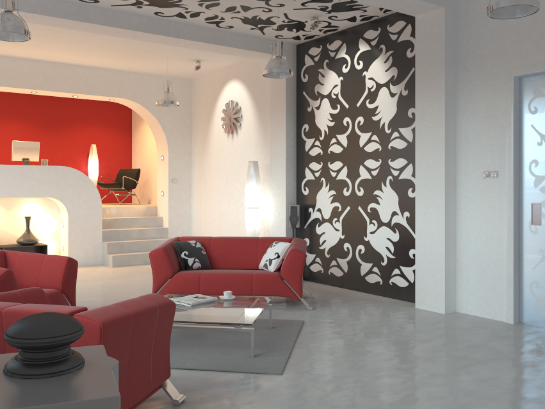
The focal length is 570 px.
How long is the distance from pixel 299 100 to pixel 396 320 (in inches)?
151

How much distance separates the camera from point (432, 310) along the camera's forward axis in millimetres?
6316

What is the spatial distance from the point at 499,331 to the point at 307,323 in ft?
5.99

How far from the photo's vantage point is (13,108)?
11968 mm

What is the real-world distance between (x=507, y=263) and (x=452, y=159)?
1229 mm

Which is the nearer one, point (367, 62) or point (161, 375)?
point (161, 375)

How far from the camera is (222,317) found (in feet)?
15.4

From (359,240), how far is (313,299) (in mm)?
1051

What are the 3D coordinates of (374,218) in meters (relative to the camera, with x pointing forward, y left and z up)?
(7.25, -1.30, -0.17)

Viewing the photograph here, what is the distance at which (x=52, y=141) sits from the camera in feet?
40.9

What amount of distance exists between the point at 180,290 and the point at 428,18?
13.5ft

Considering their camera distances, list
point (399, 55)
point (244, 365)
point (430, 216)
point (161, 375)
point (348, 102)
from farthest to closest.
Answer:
point (348, 102), point (399, 55), point (430, 216), point (244, 365), point (161, 375)

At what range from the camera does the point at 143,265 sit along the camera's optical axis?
9.95m

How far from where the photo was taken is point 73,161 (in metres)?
12.8

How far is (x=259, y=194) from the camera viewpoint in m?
8.72

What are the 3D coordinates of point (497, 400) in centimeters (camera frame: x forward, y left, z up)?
(369, -144, -125)

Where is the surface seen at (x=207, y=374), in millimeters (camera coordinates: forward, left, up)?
(4158, 471, -1235)

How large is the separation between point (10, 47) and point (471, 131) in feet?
22.3

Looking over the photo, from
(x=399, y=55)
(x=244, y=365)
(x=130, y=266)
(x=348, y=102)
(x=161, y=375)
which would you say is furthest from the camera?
(x=130, y=266)

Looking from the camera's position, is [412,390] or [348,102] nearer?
[412,390]

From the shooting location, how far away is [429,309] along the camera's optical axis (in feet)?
20.8

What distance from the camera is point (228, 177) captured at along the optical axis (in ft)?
33.0

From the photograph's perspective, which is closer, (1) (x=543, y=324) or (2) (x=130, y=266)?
(1) (x=543, y=324)
